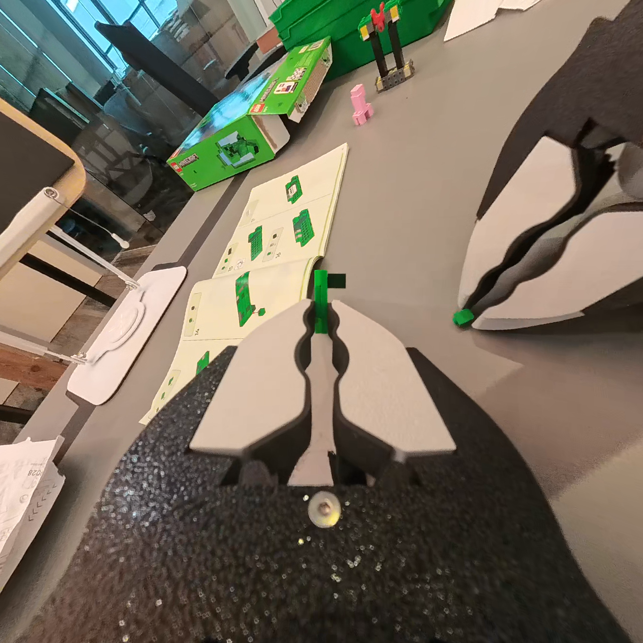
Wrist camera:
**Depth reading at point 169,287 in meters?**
I'd estimate 0.421 m.

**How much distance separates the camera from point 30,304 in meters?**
Roughly 2.714 m from the viewpoint.

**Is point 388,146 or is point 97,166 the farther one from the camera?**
Point 97,166 is farther.

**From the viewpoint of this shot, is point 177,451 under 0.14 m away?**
Yes.

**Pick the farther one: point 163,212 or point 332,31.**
Point 163,212, it's more distant.

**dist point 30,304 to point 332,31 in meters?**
Best guess: 3.716 m.

